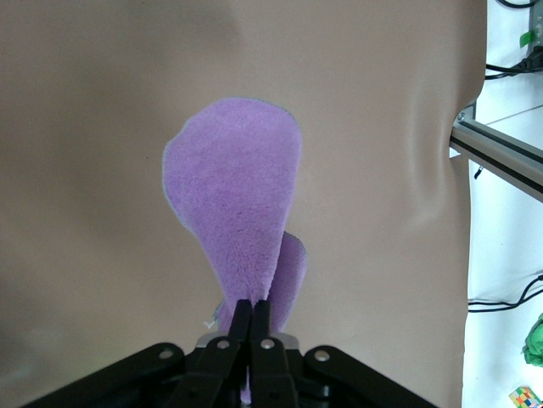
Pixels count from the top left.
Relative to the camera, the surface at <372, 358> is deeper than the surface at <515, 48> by 13.9 in.
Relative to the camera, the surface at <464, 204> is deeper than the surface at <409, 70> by 5.9 in.
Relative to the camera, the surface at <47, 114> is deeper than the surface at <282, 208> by 9.3 in.
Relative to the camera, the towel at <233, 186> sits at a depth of 7.6 in.
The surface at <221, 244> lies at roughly 7.0 in from the camera.
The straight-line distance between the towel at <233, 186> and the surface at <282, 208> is 1.3 in.
